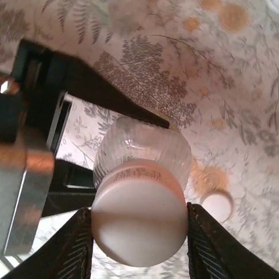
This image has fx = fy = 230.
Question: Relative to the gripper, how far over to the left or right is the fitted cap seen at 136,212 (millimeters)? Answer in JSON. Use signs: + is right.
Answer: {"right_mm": -1}

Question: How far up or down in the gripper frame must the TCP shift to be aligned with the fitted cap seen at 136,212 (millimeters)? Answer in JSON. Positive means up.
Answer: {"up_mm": 9}

